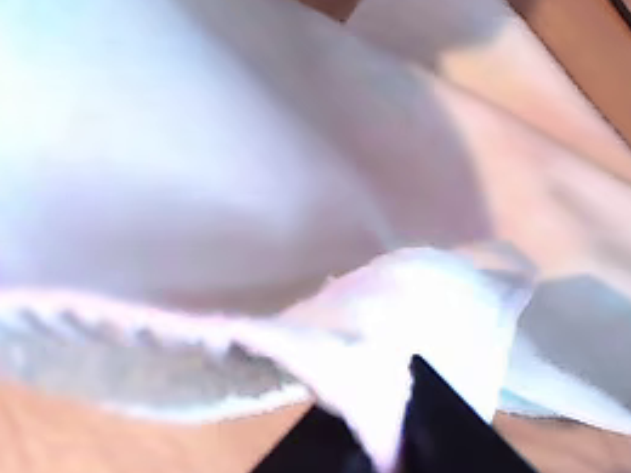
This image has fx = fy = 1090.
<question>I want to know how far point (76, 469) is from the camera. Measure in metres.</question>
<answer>around 0.440 meters</answer>
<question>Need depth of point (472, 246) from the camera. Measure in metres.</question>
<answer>around 0.419 meters</answer>
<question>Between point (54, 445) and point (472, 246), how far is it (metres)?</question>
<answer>around 0.180 meters</answer>
